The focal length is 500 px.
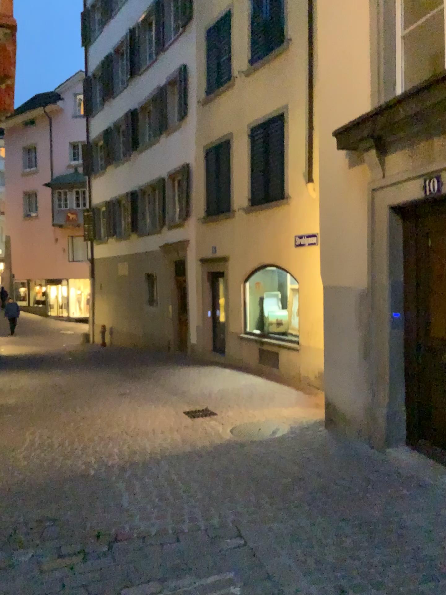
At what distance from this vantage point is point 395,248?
468 centimetres

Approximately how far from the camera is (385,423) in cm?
481

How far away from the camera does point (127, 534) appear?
3.19 m

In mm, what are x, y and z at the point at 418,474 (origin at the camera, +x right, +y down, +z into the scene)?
(1610, 1503, 4066)

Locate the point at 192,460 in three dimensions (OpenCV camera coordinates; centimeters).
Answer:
(-27, 157, 460)

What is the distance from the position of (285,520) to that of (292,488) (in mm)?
570

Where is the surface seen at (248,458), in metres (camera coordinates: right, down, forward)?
(0.25, 1.56, 4.62)

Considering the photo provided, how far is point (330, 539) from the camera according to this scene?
303cm

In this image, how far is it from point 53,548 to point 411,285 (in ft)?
11.9

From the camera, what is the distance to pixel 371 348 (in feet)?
16.1

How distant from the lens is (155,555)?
291 centimetres

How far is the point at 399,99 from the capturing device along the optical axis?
13.3 feet

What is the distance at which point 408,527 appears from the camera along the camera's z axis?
313cm

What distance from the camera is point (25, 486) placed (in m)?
4.09
